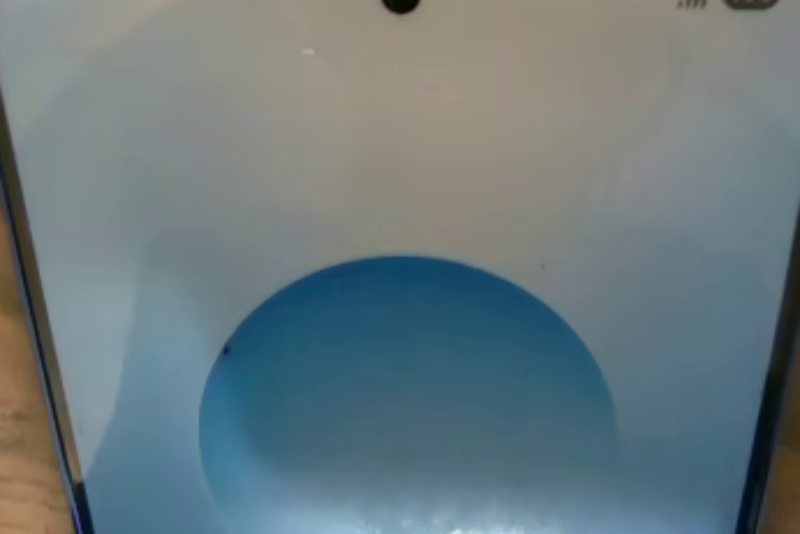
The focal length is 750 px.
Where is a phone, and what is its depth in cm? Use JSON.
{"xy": [415, 169], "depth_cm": 6.9}
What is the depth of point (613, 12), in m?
0.063
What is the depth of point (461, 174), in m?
0.069
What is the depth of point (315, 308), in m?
0.074
